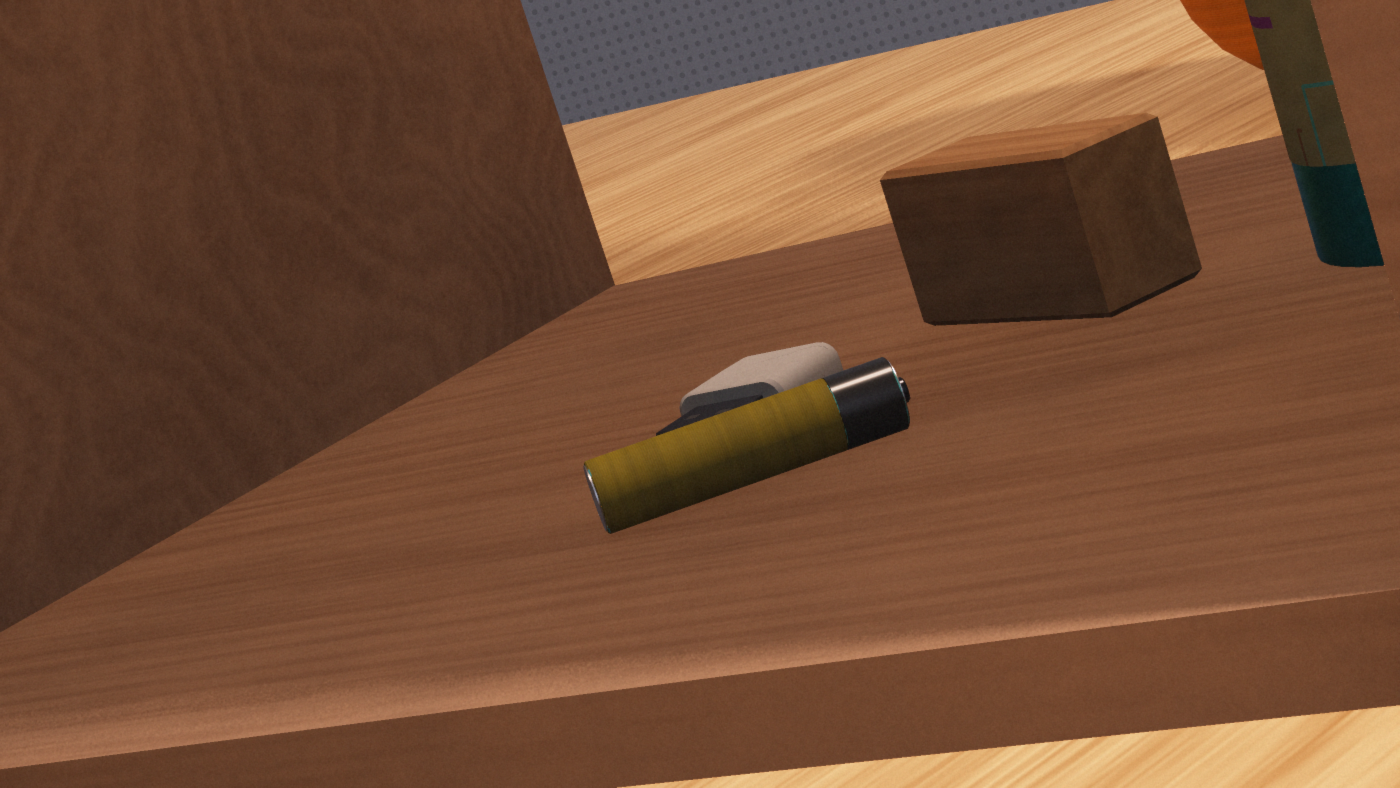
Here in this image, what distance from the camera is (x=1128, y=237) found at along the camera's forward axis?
0.425 metres

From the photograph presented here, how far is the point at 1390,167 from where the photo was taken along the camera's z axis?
0.255 m

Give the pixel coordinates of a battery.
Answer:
[747, 444]

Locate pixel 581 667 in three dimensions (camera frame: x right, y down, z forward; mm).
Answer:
(-14, 31, 332)

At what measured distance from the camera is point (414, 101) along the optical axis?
22.51 inches

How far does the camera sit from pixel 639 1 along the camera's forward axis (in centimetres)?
375.0

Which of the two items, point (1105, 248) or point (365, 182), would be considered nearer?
point (1105, 248)

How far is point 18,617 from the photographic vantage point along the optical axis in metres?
0.466

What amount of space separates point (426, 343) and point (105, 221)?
85 millimetres

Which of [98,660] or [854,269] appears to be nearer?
[98,660]

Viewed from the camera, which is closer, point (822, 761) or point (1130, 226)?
point (822, 761)

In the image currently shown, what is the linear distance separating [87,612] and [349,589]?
65 millimetres

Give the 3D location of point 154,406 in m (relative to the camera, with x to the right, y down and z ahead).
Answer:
(-0.094, 0.002, 0.499)

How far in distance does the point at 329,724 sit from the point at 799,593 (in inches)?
2.31

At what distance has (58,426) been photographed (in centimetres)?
48.0

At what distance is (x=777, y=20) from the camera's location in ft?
12.157

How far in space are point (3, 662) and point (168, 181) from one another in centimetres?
10.7

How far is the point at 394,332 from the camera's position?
555 millimetres
